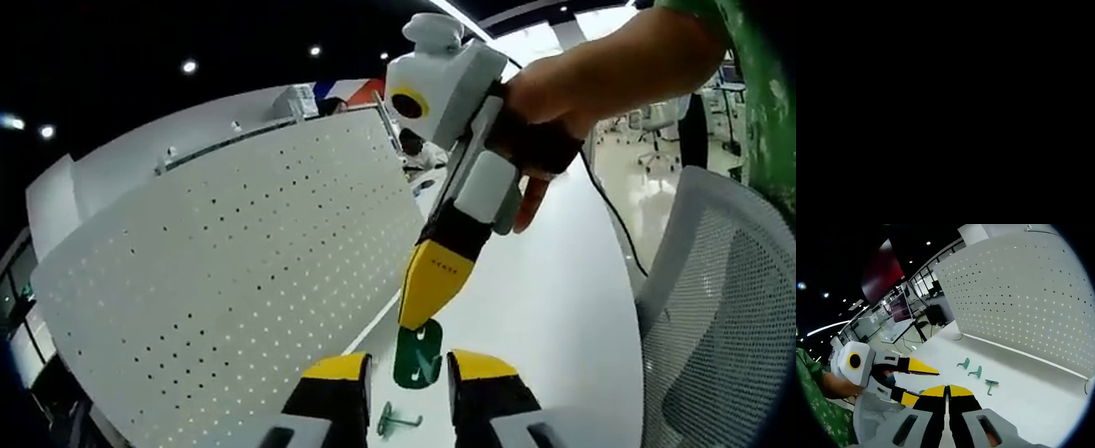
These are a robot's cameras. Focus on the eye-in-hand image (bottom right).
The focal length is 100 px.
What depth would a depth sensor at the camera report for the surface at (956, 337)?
Roughly 526 mm.

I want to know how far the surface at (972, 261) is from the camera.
Roughly 214 mm.

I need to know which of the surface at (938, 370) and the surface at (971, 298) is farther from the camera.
The surface at (938, 370) is deeper.

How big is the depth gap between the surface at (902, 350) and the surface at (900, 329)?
By about 1912 mm.

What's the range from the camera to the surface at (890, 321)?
Close to 3428 mm.

